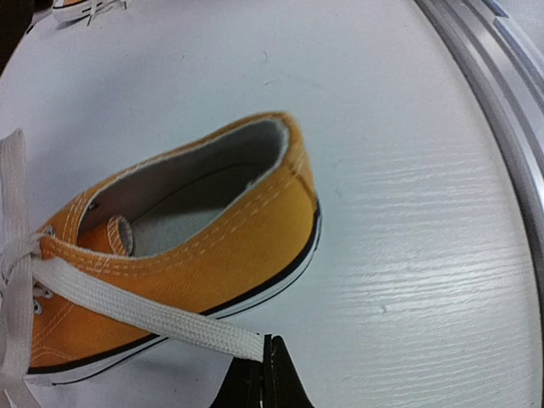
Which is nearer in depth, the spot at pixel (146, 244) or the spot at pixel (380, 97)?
The spot at pixel (146, 244)

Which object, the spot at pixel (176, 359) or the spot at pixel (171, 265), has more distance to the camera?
The spot at pixel (176, 359)

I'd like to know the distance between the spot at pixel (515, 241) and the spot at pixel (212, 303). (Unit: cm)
~15.8 centimeters

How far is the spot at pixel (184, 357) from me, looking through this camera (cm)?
~12.5 centimeters

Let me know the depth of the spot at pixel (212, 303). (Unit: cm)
~10.3 centimeters

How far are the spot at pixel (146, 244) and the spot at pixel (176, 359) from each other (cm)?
~6.0 centimeters

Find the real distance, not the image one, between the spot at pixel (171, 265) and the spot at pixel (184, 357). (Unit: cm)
~6.6 centimeters

